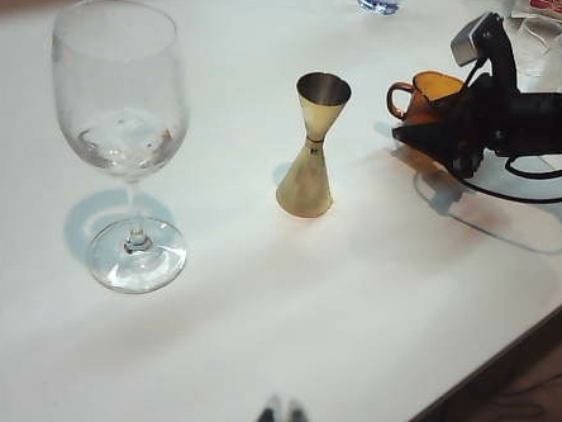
what is distance of the cup at 434,90 to the camera -> About 22.2 inches
how much deeper in the frame is the jigger at 312,145 than the spot at 114,24 -> About 5.4 inches
How far off is the spot at 138,300 from whoever took this picture? -> About 17.6 inches
